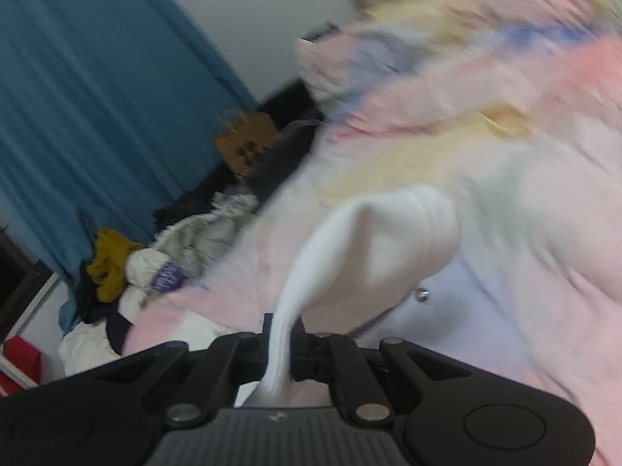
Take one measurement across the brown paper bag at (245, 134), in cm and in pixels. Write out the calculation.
Actual span ≈ 29.7 cm
Edge pixels: (225, 163), (262, 112)
Span in the image = √((262 - 225)² + (163 - 112)²) = 63 px
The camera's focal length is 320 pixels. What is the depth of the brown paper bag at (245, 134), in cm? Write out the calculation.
Depth = focal length · actual span / span in the image = 320 · 29.7 / 63 = 150.9 cm
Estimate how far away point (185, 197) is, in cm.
146.3
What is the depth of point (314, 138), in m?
1.05
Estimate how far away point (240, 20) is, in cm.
136.0
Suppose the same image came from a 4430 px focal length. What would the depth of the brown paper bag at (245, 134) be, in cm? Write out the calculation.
Depth = focal length · actual span / span in the image = 4430 · 29.7 / 63 = 2088.4 cm
